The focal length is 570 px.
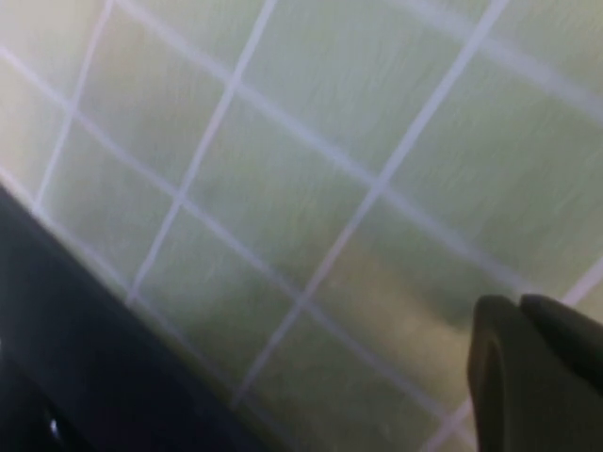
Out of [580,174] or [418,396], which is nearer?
[580,174]

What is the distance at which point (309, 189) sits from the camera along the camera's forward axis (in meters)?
0.147

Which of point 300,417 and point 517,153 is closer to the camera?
point 517,153

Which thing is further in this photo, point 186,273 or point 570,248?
point 186,273

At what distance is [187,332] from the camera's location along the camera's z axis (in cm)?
17.9

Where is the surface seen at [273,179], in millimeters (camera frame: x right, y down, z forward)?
(-7, -16, 152)

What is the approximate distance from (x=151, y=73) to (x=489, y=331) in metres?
0.118

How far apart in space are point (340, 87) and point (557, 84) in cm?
4.8

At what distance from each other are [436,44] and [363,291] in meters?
0.061

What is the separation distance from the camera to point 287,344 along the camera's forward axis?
0.529 ft

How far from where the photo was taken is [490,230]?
12.7cm

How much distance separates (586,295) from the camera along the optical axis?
12.0cm

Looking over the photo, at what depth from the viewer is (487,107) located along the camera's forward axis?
0.401ft

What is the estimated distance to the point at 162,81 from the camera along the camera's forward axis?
0.163 m

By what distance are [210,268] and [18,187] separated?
85mm

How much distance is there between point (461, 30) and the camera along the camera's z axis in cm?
12.2

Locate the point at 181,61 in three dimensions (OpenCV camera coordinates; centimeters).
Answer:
(-3.3, -4.9, 15.8)
